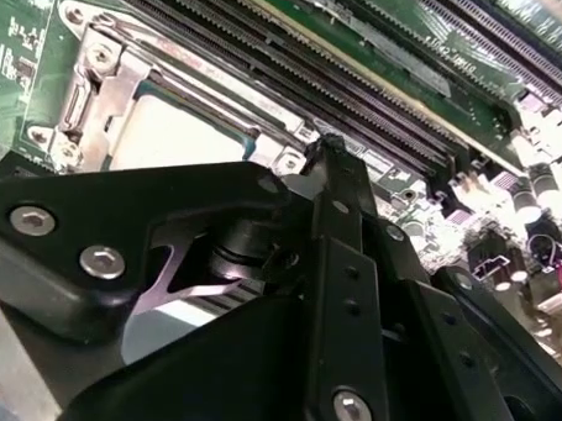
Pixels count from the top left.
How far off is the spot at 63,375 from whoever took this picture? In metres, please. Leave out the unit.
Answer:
0.070
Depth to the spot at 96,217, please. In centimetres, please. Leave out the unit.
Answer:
8.3
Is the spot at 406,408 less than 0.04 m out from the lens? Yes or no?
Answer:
no
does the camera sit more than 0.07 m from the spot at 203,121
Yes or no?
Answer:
yes
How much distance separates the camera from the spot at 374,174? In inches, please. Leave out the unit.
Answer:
7.0
